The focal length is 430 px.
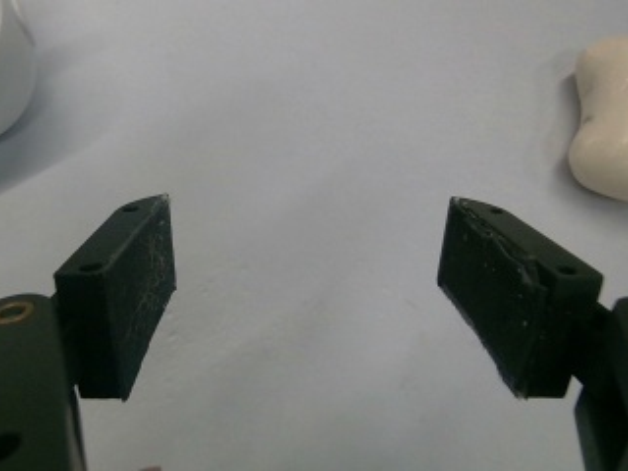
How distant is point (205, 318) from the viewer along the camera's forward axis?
0.576ft

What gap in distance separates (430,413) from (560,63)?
21.3cm

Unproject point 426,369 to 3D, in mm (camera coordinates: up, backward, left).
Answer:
(-56, -179, -46)

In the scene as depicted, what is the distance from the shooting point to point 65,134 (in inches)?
7.95

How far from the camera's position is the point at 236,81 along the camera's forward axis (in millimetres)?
227

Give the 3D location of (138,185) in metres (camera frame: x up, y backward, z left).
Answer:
(0.024, -0.196, 0.083)

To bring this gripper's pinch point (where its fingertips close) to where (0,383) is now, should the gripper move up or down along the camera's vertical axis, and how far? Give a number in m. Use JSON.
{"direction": "down", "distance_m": 0.025}

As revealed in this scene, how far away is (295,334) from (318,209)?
2.37 inches

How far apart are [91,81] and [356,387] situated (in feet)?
0.660

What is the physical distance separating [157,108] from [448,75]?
160 millimetres

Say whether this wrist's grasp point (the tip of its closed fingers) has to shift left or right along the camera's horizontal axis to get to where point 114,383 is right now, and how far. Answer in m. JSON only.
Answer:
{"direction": "left", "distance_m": 0.033}

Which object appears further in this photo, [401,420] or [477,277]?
[401,420]

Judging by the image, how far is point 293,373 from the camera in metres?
0.172

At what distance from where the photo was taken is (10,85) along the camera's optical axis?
0.181m

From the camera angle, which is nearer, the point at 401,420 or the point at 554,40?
the point at 401,420

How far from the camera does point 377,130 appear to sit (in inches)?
8.87

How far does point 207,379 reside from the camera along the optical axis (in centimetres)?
16.6

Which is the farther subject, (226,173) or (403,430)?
(226,173)

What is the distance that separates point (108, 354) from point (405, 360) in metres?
0.133

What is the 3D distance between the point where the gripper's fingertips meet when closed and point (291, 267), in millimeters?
84

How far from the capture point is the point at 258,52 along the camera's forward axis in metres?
0.237

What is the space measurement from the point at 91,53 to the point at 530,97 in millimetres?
244

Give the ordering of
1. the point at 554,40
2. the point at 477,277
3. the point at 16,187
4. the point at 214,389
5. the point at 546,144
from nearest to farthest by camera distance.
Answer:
the point at 477,277
the point at 214,389
the point at 16,187
the point at 546,144
the point at 554,40

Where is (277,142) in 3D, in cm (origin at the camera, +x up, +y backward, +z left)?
(4.7, -21.5, 1.9)

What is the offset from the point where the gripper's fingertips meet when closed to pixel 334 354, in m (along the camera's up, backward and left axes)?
(-0.054, -0.069, -0.012)

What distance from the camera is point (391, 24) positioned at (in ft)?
0.838

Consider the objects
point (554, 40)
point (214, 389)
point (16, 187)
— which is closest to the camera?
point (214, 389)
